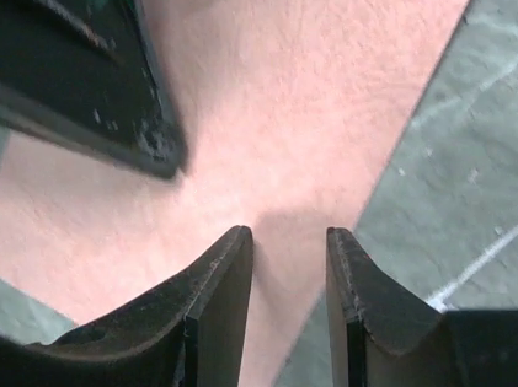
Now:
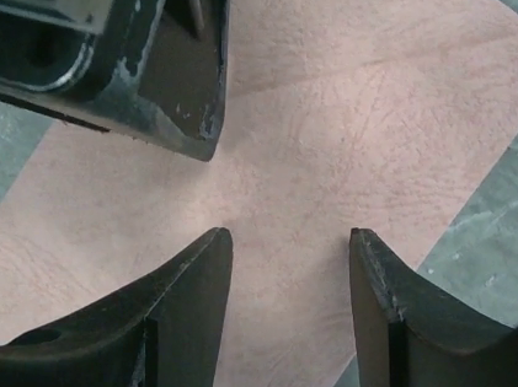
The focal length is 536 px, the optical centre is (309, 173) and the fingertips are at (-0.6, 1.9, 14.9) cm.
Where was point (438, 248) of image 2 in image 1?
[405, 145]
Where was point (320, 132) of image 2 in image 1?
[257, 42]
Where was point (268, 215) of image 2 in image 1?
[225, 134]
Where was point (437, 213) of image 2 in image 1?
[393, 106]
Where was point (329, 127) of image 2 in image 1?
[265, 36]
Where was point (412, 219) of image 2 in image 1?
[368, 117]
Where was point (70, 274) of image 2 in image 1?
[64, 212]
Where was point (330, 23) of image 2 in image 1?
out of view
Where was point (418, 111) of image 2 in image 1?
[350, 0]
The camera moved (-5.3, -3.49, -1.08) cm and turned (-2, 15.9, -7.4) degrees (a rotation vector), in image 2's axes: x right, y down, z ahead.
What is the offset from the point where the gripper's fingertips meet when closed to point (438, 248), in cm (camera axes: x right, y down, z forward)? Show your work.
In image 1: (405, 145)
Lens distortion: small
Without the rotation = (405, 145) rotated by (2, -15.9, 7.4) degrees = (260, 129)
Parallax in x = 260 - 438 = -178 px
Pixels from centre = 260 - 309 = -49 px
Depth = (focal length * move right - pixels from centre * move ahead) / parallax = (536 * (-5.3) - (-49) * (-1.08)) / (-178) = (-2840.8 - 52.92) / (-178) = -2893.72 / (-178) = 16.3 cm
Right of the camera = (x - centre x) * depth / focal length = (438 - 309) * 16.3 / 536 = 3.9 cm
Down from the camera = (y - centre y) * depth / focal length = (248 - 173) * 16.3 / 536 = 2.3 cm
From the fingertips = (right, down, depth) - fingertips = (3.9, 2.3, 16.3) - (-0.6, 1.9, 14.9) = (4.5, 0.4, 1.4) cm
If I closed now, would that point be between the fingertips? maybe
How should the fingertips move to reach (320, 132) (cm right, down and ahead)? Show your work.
In image 1: (257, 42)
Lens distortion: small
Without the rotation = (257, 42) rotated by (2, -15.9, 7.4) degrees = (118, -3)
Parallax in x = 118 - 320 = -202 px
Pixels from centre = 118 - 309 = -191 px
Depth = (focal length * move right - pixels from centre * move ahead) / parallax = (536 * (-5.3) - (-191) * (-1.08)) / (-202) = (-2840.8 - 206.28) / (-202) = -3047.08 / (-202) = 15.1 cm
Right of the camera = (x - centre x) * depth / focal length = (320 - 309) * 15.1 / 536 = 0.3 cm
Down from the camera = (y - centre y) * depth / focal length = (132 - 173) * 15.1 / 536 = -1.2 cm
From the fingertips = (right, down, depth) - fingertips = (0.3, -1.2, 15.1) - (-0.6, 1.9, 14.9) = (0.9, -3.1, 0.2) cm
If I closed now, would that point be between the fingertips? no
